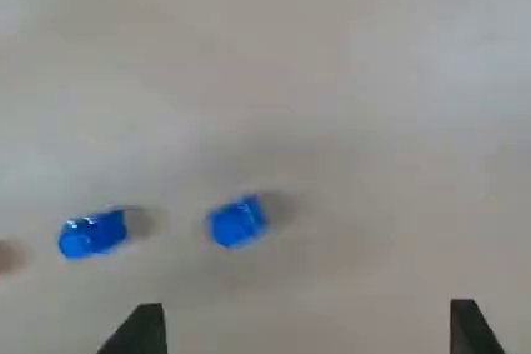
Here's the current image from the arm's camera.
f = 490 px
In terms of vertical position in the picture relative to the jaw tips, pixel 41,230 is further up.
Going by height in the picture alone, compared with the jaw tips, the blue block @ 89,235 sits higher.
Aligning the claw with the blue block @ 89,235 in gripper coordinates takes 19.5 cm left and 5.4 cm down.
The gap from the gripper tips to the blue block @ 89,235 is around 30.5 cm.
